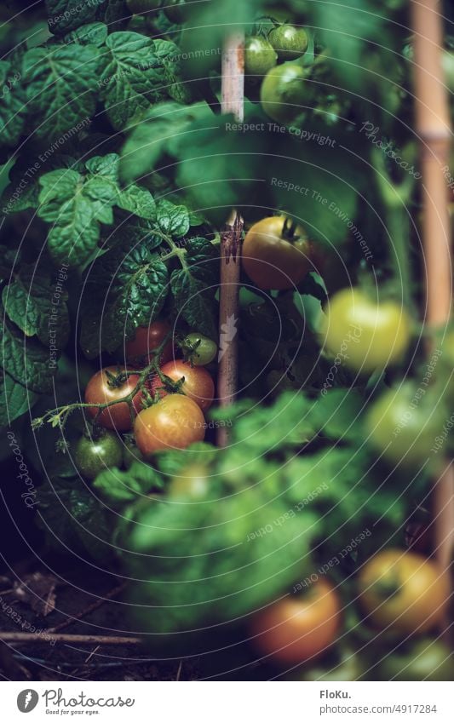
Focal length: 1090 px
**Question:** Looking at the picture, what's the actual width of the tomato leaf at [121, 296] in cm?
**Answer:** ~5.7 centimetres

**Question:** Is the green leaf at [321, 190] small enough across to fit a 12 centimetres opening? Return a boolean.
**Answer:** true

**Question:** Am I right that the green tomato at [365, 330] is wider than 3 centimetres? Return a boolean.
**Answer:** true

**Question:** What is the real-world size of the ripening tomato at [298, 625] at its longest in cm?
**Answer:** ~6.1 centimetres

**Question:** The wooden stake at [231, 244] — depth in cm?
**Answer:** ~76.7 centimetres

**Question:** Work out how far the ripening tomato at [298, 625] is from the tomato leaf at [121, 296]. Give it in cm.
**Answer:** ~26.0 centimetres

